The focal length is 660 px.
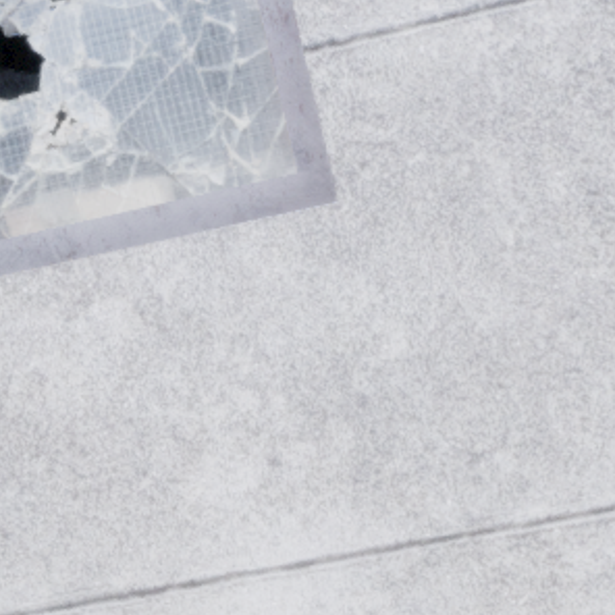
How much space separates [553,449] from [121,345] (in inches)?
47.6

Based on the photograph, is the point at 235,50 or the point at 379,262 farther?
the point at 235,50

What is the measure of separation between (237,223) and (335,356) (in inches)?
17.9

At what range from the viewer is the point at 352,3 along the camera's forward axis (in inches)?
63.6

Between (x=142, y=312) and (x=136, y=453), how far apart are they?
40cm

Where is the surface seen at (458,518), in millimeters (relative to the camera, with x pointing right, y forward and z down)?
(422, 1898, 556)

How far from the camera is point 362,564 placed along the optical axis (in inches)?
77.9

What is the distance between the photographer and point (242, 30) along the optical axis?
14.0 metres

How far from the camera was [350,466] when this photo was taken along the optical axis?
6.29 ft

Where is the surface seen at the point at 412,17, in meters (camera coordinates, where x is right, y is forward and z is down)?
(0.27, 1.60, -0.75)

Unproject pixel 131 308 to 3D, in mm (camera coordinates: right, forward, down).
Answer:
(-468, 1924, -15)

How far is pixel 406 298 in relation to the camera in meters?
1.78

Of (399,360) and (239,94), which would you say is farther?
(239,94)

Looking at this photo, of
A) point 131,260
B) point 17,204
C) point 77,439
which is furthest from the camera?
point 17,204

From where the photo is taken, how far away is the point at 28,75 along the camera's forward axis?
501 inches

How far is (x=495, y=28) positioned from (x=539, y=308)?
0.74 m

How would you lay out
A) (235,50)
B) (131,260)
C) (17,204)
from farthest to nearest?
(235,50) → (17,204) → (131,260)

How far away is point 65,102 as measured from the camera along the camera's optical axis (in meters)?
13.9

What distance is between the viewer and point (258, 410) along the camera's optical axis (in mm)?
1927

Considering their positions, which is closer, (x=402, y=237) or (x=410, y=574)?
(x=402, y=237)

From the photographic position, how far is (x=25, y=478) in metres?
2.10

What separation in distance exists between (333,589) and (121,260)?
1.08 metres

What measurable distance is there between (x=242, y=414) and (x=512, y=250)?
33.9 inches
